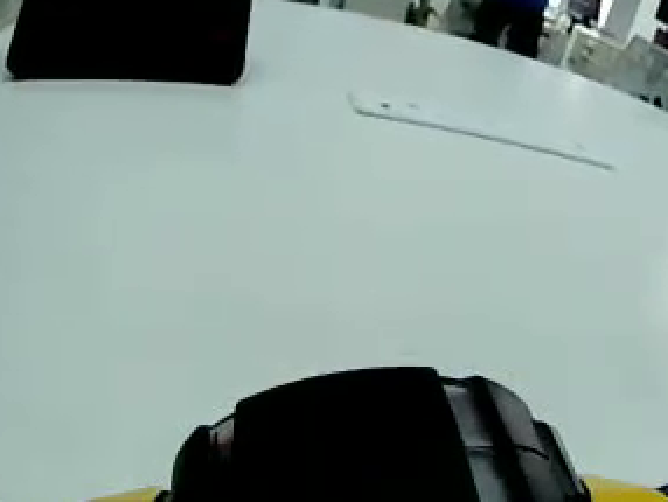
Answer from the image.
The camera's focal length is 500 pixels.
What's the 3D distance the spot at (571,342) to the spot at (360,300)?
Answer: 11.0 centimetres
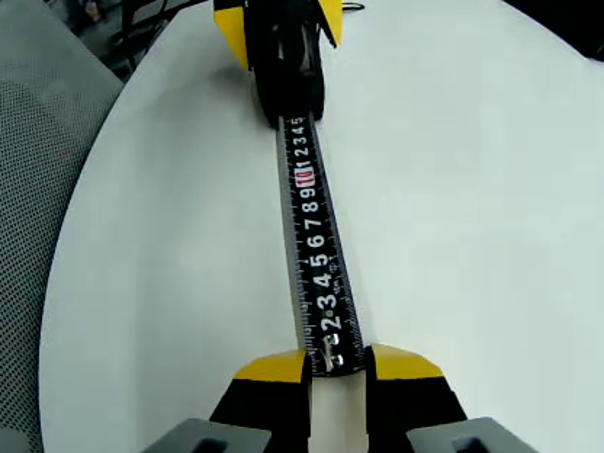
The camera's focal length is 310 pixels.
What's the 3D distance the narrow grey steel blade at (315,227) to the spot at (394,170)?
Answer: 6.3 centimetres
